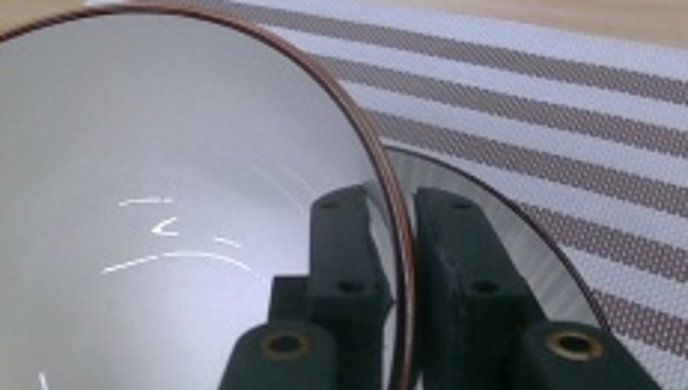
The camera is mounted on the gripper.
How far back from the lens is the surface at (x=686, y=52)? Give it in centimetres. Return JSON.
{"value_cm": 24}
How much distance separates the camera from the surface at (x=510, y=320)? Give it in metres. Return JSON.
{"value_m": 0.08}
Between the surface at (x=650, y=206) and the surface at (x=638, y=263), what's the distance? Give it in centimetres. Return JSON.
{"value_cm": 2}
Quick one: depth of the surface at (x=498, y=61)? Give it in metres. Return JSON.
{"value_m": 0.26}
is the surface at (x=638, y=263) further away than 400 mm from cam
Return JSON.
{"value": false}
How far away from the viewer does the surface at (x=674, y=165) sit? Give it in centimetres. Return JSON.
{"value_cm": 22}
